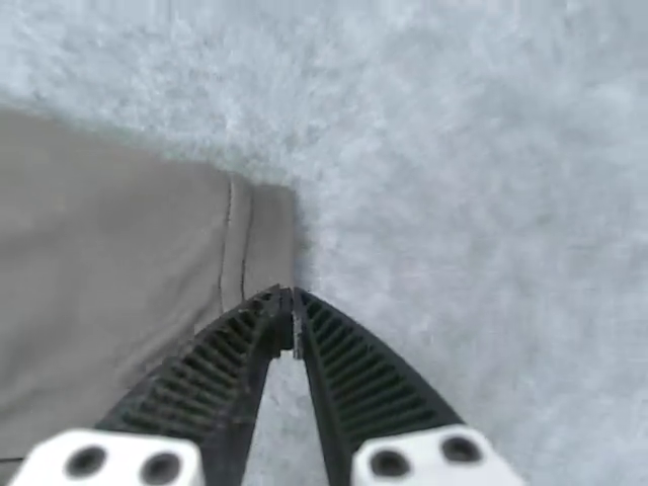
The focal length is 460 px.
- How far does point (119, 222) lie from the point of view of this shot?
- 158 mm
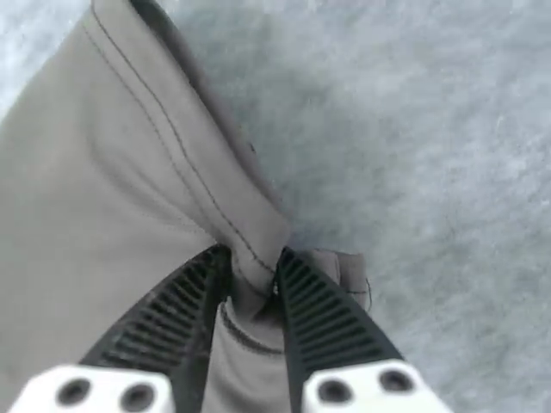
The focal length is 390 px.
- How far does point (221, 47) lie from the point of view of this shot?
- 146 mm
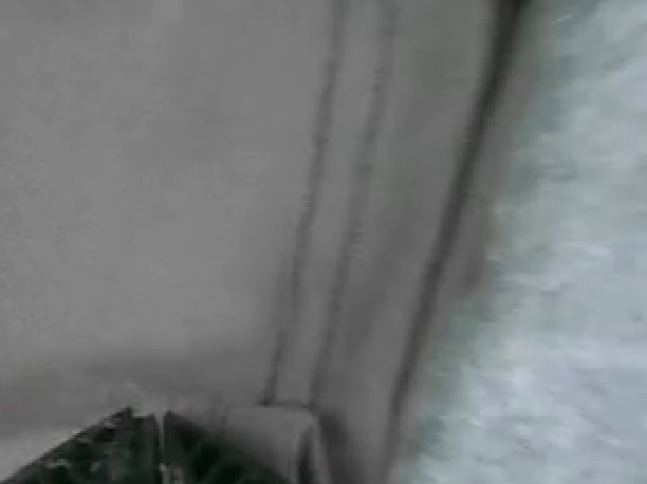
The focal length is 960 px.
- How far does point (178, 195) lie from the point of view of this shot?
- 153 mm
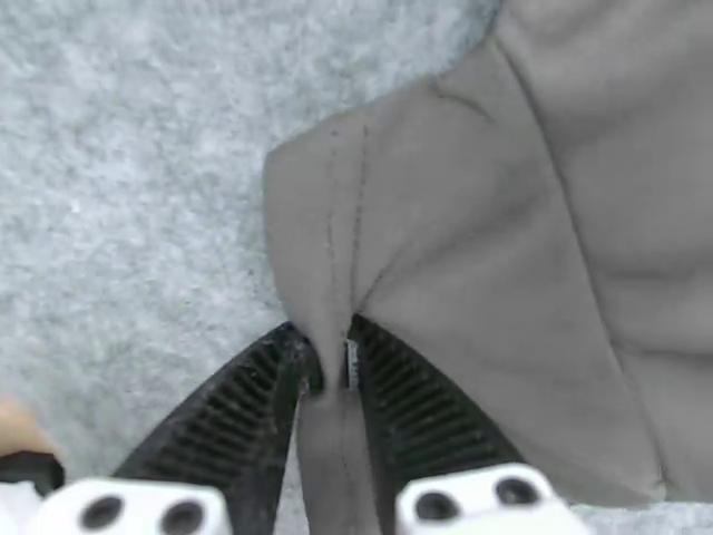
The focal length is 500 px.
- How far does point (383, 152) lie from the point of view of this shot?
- 106 mm
